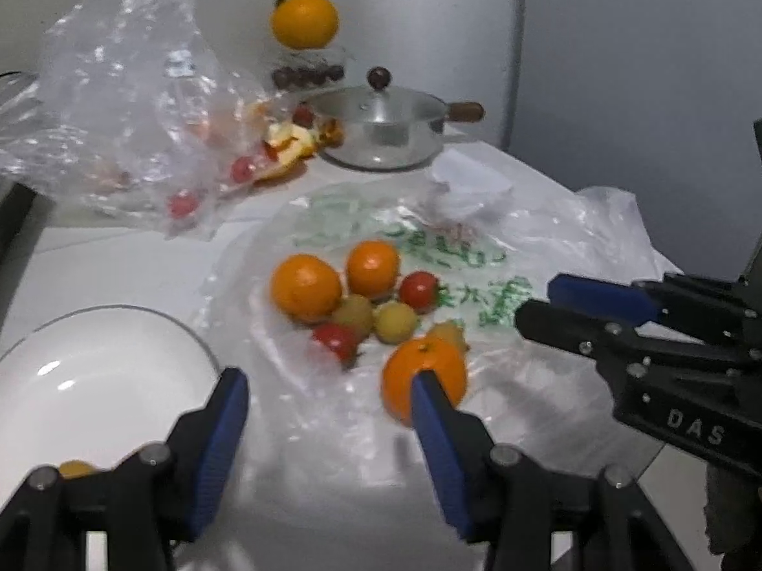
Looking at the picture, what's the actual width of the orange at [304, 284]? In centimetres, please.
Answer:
4.2 centimetres or so.
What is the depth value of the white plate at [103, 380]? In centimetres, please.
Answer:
21.1 centimetres.
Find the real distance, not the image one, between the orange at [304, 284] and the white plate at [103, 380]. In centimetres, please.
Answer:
About 14.0 centimetres, straight-line.
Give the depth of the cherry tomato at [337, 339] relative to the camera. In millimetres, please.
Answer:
It's about 215 millimetres away.
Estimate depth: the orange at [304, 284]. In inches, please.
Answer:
Depth: 9.0 inches.
